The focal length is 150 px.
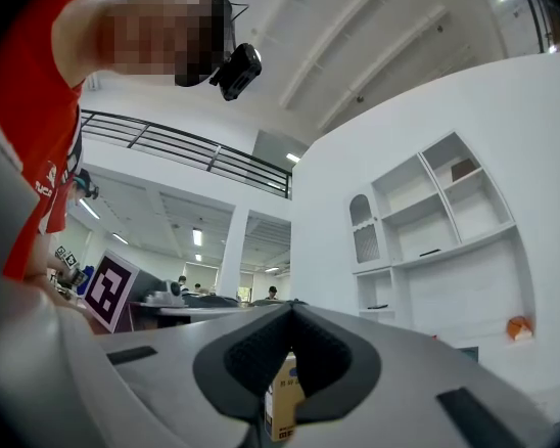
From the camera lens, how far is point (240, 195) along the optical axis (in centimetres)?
225.4

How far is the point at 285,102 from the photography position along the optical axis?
3470 millimetres

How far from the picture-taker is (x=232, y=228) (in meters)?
2.047

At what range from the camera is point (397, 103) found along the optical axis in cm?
109.8

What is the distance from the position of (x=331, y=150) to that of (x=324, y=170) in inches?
12.23

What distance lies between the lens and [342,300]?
122.9 cm

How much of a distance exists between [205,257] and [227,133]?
4.009 m

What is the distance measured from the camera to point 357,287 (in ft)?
2.936

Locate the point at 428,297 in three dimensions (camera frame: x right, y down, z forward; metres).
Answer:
(0.879, 0.444, 0.631)

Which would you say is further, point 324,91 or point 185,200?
point 324,91

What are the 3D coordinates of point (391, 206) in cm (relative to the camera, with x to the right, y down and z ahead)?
(86.9, -14.2, 102.3)

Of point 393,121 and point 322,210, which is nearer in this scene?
point 393,121

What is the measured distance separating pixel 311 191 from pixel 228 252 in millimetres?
1422

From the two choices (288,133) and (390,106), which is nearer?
(390,106)

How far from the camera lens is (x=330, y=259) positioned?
1.514m

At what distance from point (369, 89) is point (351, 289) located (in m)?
4.641

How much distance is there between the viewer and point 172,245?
458.4 cm

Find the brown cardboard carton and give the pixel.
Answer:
[282,400]
